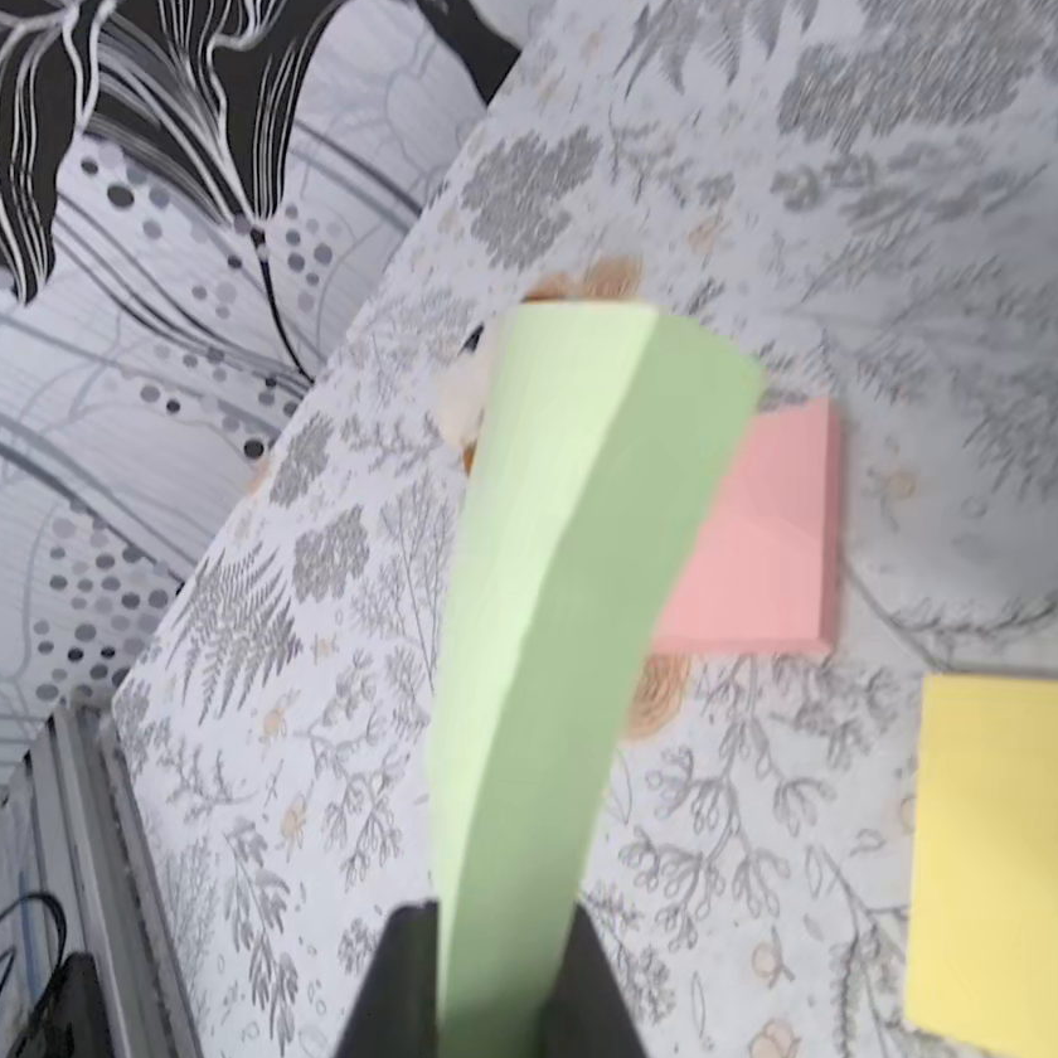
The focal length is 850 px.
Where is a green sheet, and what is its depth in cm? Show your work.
Pixel: (619, 394)
Opposite edges: (437, 1042), (648, 308)
Size in pixels = √((648 - 437)² + (1042 - 308)²) = 764 px
Physical size ≈ 6.2 cm
Depth = focal length × physical size / size in pixels = 850 × 6.2 / 764 = 6.9 cm
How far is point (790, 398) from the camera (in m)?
0.30
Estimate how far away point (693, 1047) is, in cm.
23.1
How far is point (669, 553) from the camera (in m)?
0.07
